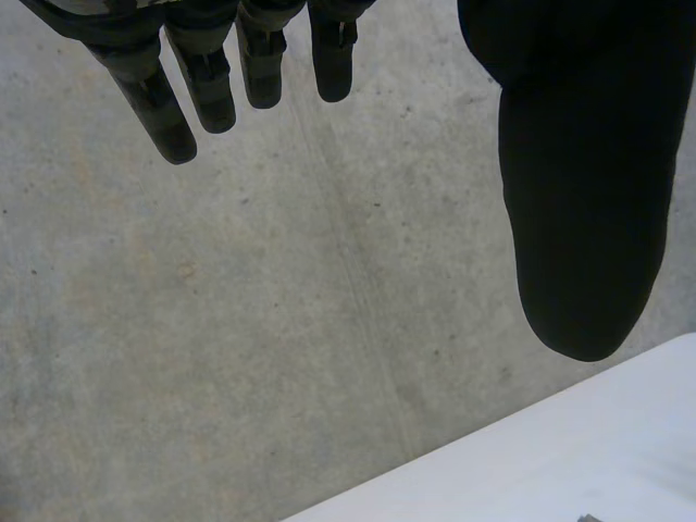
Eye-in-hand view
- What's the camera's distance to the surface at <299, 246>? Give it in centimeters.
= 68.8
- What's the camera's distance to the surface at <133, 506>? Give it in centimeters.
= 60.6
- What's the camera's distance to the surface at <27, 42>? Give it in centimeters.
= 61.3
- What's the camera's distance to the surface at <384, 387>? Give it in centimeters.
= 70.7
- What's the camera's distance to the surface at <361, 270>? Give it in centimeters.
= 71.0
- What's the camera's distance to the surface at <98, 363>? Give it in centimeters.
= 60.7
